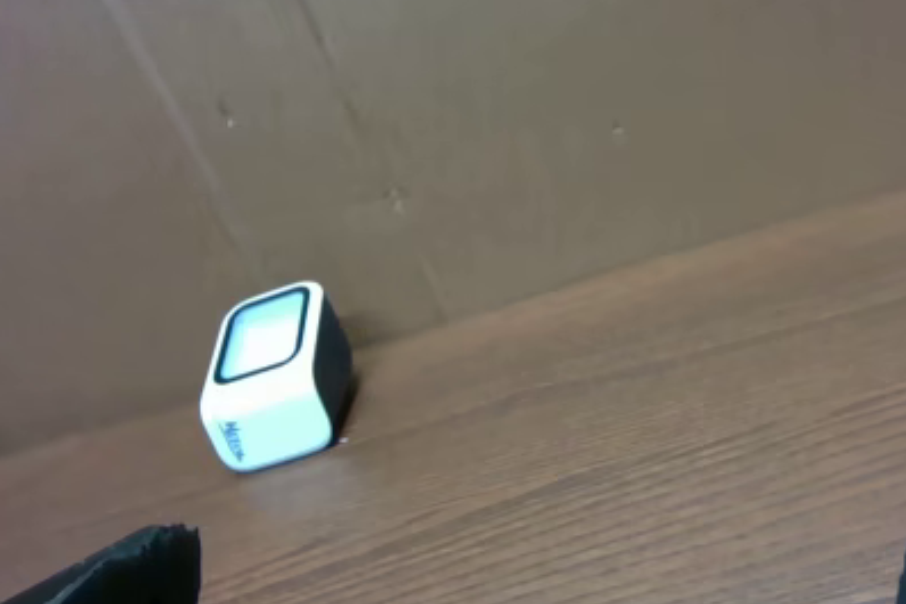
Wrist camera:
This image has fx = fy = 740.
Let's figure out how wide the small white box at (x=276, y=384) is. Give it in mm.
~112 millimetres

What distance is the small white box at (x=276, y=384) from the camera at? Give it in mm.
~511 millimetres

